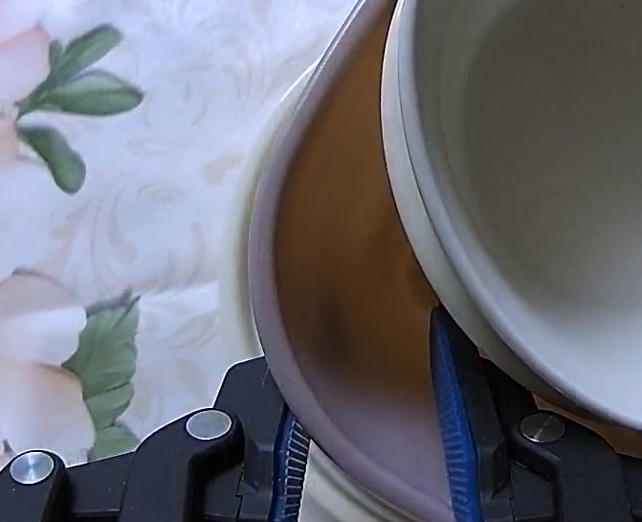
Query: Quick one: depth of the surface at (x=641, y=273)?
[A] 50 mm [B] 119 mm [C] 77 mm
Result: [B]
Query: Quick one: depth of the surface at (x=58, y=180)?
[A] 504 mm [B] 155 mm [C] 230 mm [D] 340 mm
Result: [C]
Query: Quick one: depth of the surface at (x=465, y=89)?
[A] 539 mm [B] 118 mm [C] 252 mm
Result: [B]
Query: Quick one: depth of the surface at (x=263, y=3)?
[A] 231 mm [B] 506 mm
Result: [A]
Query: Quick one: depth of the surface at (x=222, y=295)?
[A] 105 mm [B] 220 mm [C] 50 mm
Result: [B]
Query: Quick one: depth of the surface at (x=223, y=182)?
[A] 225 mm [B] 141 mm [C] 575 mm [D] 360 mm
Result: [A]
